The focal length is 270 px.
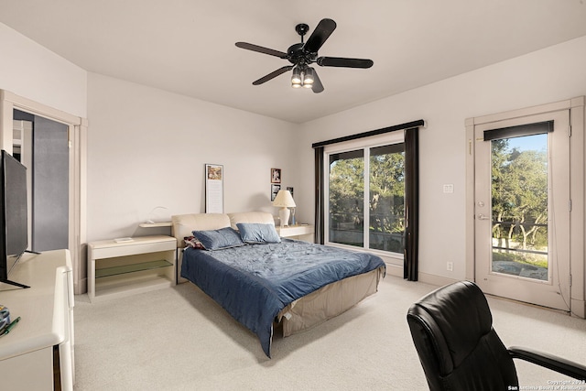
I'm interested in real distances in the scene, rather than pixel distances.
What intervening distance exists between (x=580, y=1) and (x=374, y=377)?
332cm

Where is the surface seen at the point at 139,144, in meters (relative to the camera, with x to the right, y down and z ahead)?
(-2.16, -0.72, 3.84)

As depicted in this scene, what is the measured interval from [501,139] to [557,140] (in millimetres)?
488

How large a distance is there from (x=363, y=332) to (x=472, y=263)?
191 centimetres

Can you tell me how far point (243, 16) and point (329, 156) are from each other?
3305 mm

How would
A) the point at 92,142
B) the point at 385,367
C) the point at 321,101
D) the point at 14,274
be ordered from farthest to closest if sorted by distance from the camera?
the point at 321,101, the point at 92,142, the point at 385,367, the point at 14,274

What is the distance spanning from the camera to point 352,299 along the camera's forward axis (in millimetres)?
2859

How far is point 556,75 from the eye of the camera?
2855mm

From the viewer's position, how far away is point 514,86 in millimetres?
3109

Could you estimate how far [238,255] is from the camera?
3.23 metres

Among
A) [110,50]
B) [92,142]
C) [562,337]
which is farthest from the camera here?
[92,142]

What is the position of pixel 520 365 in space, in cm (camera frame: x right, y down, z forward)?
(164, 123, 196)

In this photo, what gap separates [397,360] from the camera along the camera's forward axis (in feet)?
6.76

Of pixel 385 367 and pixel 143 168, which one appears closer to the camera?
pixel 385 367

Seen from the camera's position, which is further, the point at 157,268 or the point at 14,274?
the point at 157,268

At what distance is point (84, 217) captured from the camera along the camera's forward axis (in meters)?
3.40

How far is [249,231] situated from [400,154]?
261 centimetres

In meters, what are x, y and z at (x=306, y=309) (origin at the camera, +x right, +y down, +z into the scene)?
(0.12, 1.01, 2.41)

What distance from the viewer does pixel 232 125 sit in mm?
4820

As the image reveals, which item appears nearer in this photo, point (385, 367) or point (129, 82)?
point (385, 367)

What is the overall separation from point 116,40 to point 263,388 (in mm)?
3375

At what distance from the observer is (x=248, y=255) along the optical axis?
3230mm

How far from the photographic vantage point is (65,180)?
130 inches
